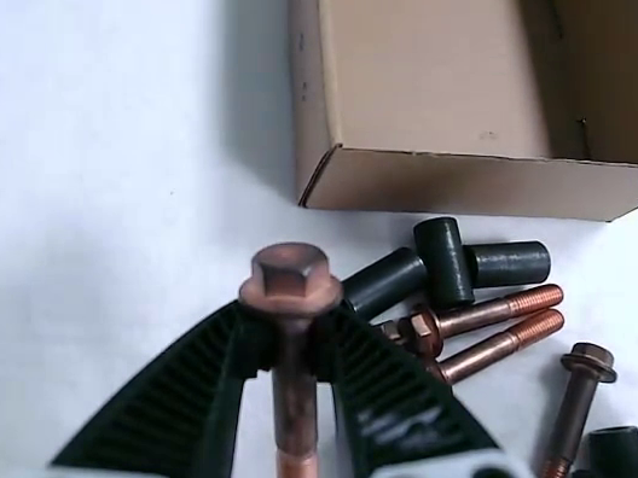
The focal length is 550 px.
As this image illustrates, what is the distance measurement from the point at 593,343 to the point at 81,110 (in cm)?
22.9

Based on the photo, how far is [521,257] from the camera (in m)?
0.220

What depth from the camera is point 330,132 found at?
7.04 inches

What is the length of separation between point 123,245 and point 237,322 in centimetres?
9.7

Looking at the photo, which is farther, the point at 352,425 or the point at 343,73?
the point at 343,73

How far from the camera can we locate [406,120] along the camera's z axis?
0.795 ft

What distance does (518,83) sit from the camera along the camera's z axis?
10.47 inches

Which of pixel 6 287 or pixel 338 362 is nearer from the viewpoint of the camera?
pixel 338 362

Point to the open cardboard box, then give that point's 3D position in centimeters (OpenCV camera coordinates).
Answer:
(473, 185), at (5.9, -2.1, 21.2)

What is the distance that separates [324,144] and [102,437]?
0.397ft

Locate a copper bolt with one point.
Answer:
(285,287)

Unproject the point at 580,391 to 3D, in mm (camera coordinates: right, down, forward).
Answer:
(99, 58, 213)

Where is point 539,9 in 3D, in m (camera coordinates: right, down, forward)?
(0.114, -0.119, 0.284)

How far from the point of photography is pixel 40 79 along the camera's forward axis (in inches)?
8.07

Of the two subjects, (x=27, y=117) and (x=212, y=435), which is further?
(x=27, y=117)

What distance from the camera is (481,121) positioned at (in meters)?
0.253

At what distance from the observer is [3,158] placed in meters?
0.194

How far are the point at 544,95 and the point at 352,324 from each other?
20.4cm

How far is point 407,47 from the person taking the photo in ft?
0.836
